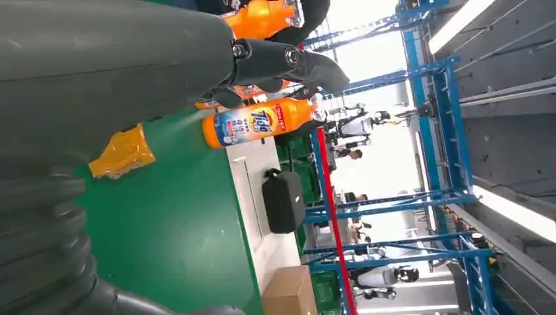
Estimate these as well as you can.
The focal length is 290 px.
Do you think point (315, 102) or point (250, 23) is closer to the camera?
In the depth comparison of point (315, 102) and point (250, 23), the closer one is point (250, 23).

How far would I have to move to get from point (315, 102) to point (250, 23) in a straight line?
The distance separating point (315, 102) and point (250, 23) is roughly 0.203 m.

